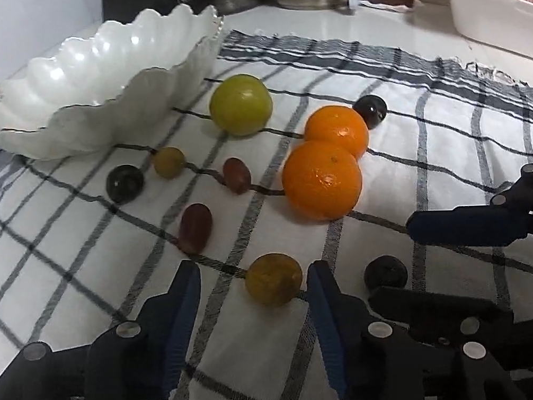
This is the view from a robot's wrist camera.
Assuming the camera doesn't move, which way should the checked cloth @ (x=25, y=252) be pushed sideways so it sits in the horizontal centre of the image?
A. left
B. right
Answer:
B.
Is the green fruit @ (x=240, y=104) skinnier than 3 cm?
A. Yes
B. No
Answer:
B.
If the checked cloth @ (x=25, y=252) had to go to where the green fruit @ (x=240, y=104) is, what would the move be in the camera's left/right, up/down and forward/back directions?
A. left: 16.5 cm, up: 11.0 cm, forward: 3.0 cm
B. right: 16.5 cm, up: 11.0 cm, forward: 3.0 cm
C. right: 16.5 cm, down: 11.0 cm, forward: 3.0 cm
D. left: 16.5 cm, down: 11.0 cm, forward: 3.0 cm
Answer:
B.
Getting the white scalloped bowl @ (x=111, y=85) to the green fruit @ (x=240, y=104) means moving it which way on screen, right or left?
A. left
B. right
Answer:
B.
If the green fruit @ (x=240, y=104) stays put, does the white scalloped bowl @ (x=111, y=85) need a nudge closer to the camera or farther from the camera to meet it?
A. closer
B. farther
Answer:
A.
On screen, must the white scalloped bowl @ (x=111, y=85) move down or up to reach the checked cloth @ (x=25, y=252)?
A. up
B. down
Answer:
B.
